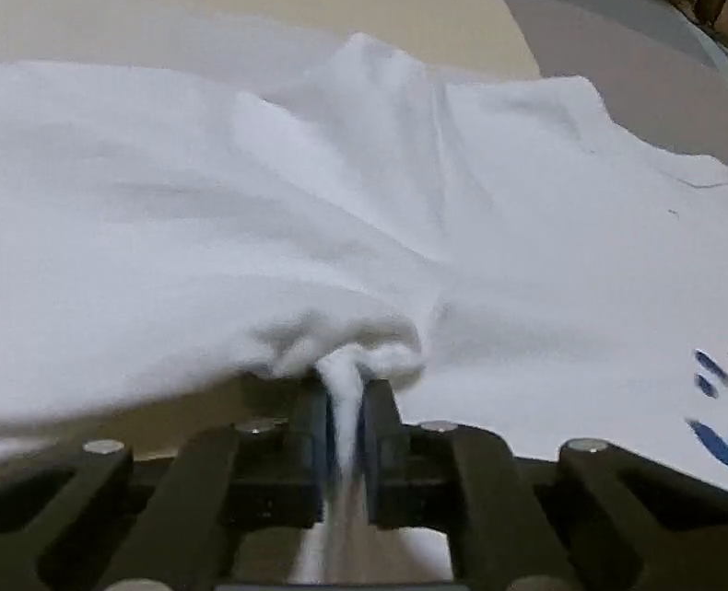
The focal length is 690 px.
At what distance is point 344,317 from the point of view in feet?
0.502

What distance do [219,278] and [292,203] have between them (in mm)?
42

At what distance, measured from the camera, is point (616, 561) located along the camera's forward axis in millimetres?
72

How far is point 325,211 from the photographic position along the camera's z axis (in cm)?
19.6

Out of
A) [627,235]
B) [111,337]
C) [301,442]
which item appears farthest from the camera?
[627,235]

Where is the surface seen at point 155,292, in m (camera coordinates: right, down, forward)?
(-0.047, 0.000, 0.150)

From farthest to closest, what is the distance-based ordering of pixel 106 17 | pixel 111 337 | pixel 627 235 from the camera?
pixel 627 235 → pixel 106 17 → pixel 111 337

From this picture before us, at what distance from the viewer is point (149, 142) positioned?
0.188 meters

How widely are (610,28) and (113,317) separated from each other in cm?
40.9

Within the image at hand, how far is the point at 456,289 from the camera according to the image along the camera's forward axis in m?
0.201

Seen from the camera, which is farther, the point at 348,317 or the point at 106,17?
the point at 106,17

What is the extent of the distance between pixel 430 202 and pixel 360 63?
0.206ft

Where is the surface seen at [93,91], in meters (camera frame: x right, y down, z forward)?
(-0.082, -0.061, 0.191)

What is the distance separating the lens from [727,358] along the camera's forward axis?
0.239 m

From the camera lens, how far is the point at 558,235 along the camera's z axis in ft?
0.798

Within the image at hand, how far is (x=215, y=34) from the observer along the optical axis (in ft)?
0.797

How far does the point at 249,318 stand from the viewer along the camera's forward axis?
0.145m

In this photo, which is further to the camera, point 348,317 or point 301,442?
point 348,317

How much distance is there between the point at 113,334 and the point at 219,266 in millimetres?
37

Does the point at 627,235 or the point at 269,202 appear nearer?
the point at 269,202

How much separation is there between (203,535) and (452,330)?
12.8cm

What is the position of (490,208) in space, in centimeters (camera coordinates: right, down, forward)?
(4.4, -3.0, 23.6)

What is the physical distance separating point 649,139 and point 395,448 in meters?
0.294
